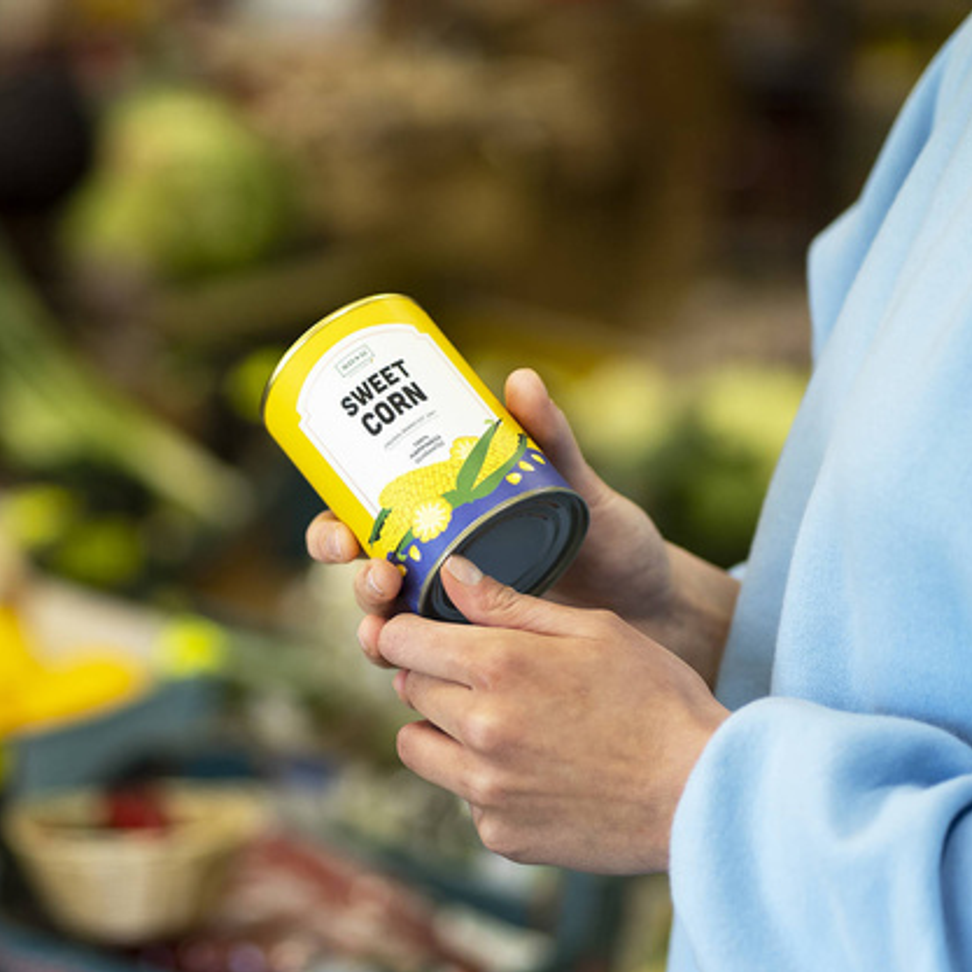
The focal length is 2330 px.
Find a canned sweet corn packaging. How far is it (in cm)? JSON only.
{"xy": [420, 453], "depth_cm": 80.9}
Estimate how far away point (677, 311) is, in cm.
244.2
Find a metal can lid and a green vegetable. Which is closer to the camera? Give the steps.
Metal can lid: pixel (516, 546), depth ~ 85.4 cm
Green vegetable: pixel (180, 189), depth ~ 195.2 cm
Compare the depths: 85.4 < 195.2
Closer to the camera: metal can lid
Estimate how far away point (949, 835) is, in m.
0.740
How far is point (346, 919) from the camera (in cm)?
124.4
